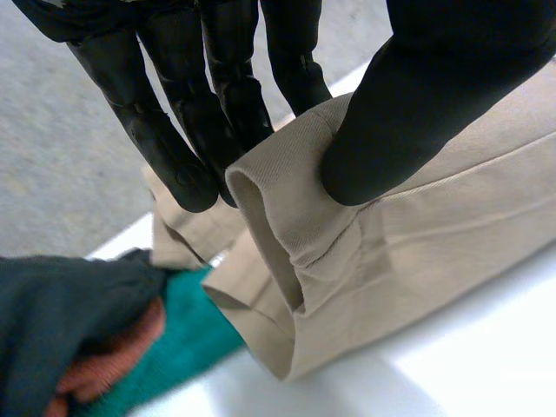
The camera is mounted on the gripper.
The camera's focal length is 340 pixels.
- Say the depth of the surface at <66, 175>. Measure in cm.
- Close to 53.8cm.
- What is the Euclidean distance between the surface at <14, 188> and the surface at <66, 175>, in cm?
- That's roughly 7.1cm.
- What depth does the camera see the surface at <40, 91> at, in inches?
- 19.6in, roughly.
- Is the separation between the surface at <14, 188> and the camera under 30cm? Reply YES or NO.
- NO
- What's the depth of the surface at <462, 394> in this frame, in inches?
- It's roughly 6.1in from the lens.
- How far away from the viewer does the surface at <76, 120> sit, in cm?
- It's 52.8cm away.
